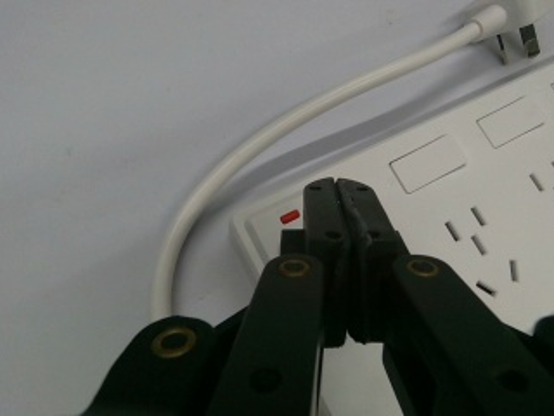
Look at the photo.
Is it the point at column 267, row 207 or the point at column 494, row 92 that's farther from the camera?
point at column 494, row 92
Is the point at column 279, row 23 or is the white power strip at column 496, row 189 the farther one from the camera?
point at column 279, row 23
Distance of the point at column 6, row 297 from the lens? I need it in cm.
14.0
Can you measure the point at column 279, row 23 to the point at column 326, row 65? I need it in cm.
3.1
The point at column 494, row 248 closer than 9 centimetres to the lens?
no
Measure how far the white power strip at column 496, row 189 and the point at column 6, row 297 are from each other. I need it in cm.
18.4
